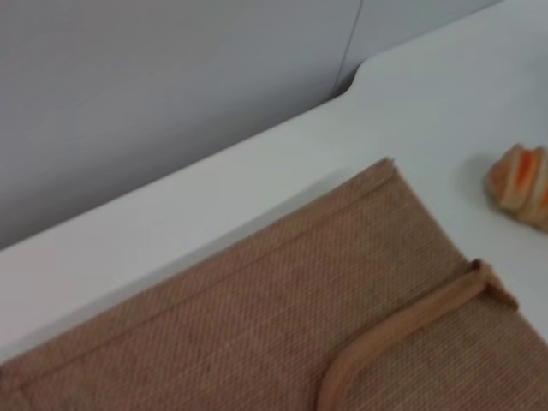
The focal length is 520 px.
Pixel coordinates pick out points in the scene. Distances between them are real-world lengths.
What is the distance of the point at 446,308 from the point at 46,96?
24.4cm

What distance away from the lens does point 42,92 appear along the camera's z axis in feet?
0.906

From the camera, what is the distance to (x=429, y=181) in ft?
1.187

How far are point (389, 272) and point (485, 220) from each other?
9.8 centimetres

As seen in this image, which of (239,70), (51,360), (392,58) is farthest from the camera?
(392,58)

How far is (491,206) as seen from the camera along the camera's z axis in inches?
14.10

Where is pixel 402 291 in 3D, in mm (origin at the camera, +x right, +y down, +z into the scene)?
(75, 47, 292)

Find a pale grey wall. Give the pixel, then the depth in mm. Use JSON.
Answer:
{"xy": [171, 86], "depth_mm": 331}

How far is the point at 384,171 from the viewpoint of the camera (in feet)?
1.051

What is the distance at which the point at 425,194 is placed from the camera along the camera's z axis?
35.3cm

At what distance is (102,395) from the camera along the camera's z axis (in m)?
0.235

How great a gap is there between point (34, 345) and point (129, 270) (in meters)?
0.058

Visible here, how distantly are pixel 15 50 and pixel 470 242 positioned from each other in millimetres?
280

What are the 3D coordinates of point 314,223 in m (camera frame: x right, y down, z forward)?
(0.027, 0.009, 0.299)

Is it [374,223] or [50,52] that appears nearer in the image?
[50,52]

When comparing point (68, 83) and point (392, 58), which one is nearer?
point (68, 83)

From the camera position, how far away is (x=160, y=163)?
379 millimetres

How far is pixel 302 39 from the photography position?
1.247 ft
